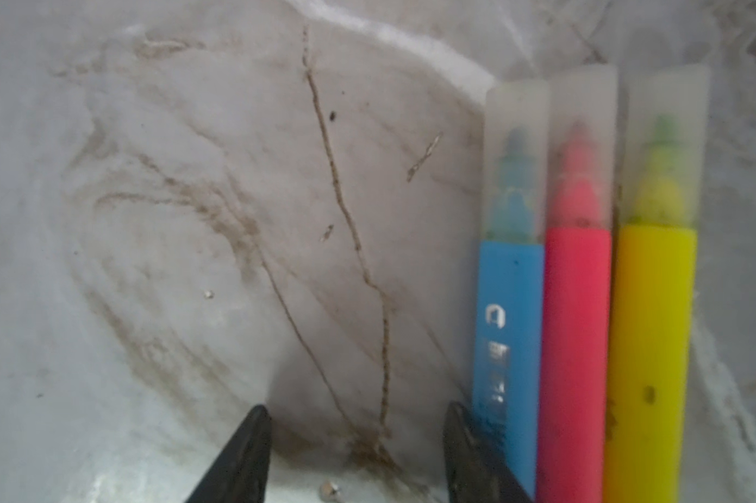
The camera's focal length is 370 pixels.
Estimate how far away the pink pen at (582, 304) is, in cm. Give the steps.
True size ≈ 1.5 cm
Endpoints: (543, 303), (608, 305)
Apparent size = √((608 − 543)² + (305 − 303)²) = 65 px
Depth = focal length × true size / apparent size = 370 × 1.5 / 65 = 8.5 cm
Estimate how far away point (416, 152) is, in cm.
9.8
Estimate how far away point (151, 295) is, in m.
0.099
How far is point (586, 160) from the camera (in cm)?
9.1
